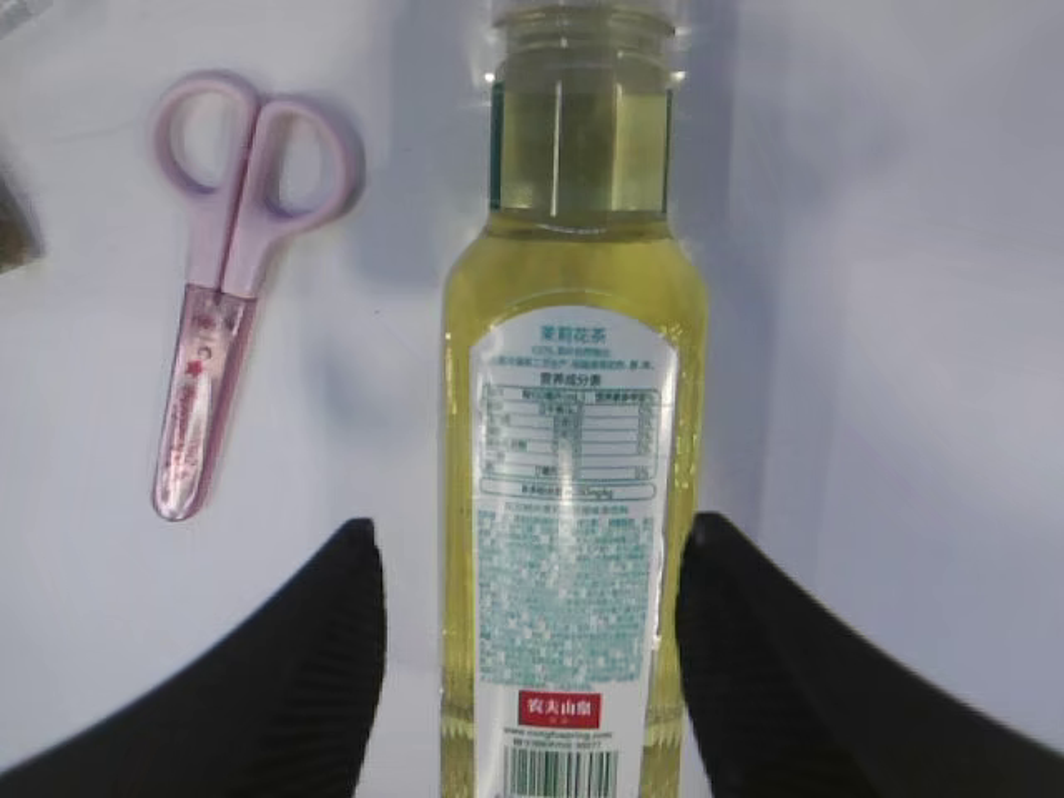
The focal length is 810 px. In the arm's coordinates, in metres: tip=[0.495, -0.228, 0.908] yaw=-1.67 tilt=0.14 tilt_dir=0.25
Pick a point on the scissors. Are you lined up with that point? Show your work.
Scissors: at (241, 228)
Spot straight below the gripper: (534, 422)
Gap right in the image ~ -0.079 m
Gap up in the image ~ 0.031 m
Image right, in the arm's axes = (cos(yaw), sin(yaw)) = (cos(-1.67), sin(-1.67)) = (-0.099, -0.995)
Image up, in the arm's axes = (-sin(yaw), cos(yaw)) = (0.995, -0.099)
Move = gap right * image right + gap up * image up = -0.079 * (-0.099, -0.995) + 0.031 * (0.995, -0.099) = (0.039, 0.076) m
New position = tip + move = (0.495, -0.228) + (0.039, 0.076) = (0.534, -0.152) m
Distance to move = sqrt(0.039**2 + 0.076**2) = 0.085 m
Lined up (within 0.02 m)? 0.085 >= 0.02, so no
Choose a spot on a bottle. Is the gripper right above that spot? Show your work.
Bottle: at (577, 303)
Spot straight below the gripper: (534, 422)
Gap right in the image ~ 0.009 m
Gap up in the image ~ 0.024 m
Image right, in the arm's axes = (cos(yaw), sin(yaw)) = (cos(-1.67), sin(-1.67)) = (-0.099, -0.995)
Image up, in the arm's axes = (-sin(yaw), cos(yaw)) = (0.995, -0.099)
Move = gap right * image right + gap up * image up = 0.009 * (-0.099, -0.995) + 0.024 * (0.995, -0.099) = (0.023, -0.011) m
New position = tip + move = (0.495, -0.228) + (0.023, -0.011) = (0.518, -0.239) m
Distance to move = sqrt(0.023**2 + (-0.011)**2) = 0.025 m
Lined up (within 0.02 m)? 0.025 >= 0.02, so no
